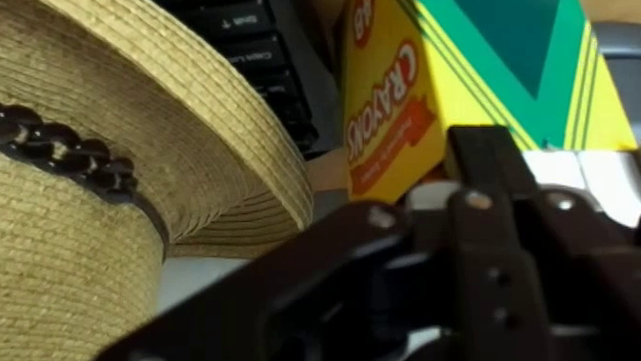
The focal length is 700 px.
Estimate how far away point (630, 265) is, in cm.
10.1
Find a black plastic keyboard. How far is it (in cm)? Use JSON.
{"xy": [238, 3], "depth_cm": 22.0}
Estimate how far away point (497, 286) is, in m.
0.10
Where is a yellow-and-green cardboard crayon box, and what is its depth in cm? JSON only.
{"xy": [470, 36], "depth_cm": 18.9}
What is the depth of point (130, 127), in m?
0.24
